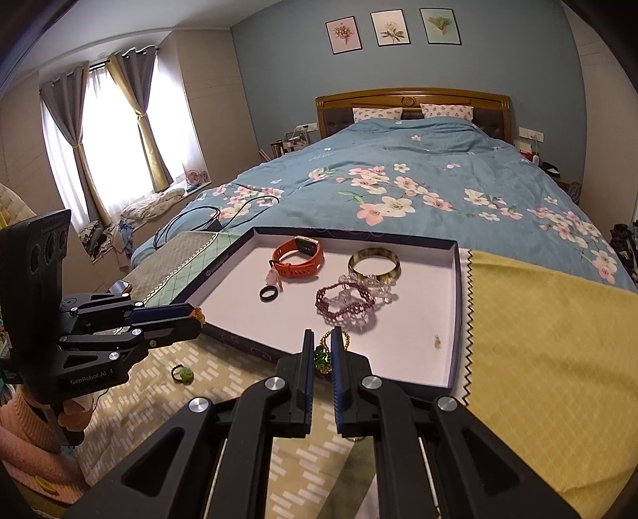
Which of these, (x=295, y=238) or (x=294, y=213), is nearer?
(x=295, y=238)

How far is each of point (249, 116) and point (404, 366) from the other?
3.142 metres

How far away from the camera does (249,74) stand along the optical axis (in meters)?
2.048

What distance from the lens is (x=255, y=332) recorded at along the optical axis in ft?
0.793

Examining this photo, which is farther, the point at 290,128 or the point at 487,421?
the point at 290,128

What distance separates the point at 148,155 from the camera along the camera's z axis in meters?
1.818

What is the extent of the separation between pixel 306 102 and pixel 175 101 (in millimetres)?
1402

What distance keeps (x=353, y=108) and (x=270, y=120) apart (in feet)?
3.612

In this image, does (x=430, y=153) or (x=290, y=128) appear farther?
(x=290, y=128)

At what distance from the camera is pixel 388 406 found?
66 mm

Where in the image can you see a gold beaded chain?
(323,355)

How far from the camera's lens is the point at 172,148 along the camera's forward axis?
2034 millimetres

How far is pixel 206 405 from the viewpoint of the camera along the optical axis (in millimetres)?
65

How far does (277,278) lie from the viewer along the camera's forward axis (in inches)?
11.74

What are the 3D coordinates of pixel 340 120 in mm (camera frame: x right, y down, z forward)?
(187, -1456, 1956)

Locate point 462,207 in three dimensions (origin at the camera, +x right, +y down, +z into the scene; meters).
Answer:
(0.386, -0.188, 0.565)

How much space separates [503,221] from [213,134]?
264.2cm

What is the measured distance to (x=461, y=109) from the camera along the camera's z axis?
1.320 meters
